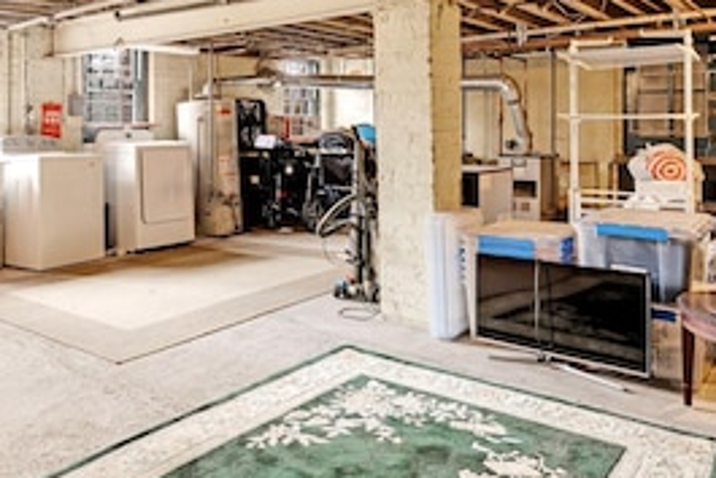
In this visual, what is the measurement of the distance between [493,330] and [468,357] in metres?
0.24

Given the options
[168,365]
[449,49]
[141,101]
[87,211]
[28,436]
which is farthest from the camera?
[141,101]

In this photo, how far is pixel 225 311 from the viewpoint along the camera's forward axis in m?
4.82

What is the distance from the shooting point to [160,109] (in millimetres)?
8016

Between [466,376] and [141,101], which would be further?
[141,101]

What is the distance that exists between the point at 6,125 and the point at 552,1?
18.0ft

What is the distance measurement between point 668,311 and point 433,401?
1313 mm

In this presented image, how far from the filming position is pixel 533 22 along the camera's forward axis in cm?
769

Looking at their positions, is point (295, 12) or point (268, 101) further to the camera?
point (268, 101)

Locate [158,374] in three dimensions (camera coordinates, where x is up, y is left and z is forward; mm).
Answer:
(-696, 1080, 3587)

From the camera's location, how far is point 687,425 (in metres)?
3.46

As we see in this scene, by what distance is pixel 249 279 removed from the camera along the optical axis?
586 centimetres

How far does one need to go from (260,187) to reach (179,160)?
1.72 metres

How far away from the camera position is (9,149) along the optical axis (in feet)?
19.9

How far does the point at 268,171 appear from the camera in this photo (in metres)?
8.60

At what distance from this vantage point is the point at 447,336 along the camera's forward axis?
4522 millimetres

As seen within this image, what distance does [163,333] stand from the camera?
4.25 meters

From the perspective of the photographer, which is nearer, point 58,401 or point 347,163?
point 58,401

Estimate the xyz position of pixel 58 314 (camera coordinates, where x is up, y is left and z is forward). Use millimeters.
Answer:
(-528, 2116, 4561)

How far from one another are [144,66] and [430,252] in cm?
501

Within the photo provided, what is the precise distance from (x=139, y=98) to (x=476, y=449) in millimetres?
6368

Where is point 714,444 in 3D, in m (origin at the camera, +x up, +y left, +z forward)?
(-0.76, -1.34, 3.23)

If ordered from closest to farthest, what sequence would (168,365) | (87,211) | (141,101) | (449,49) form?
(168,365) → (449,49) → (87,211) → (141,101)
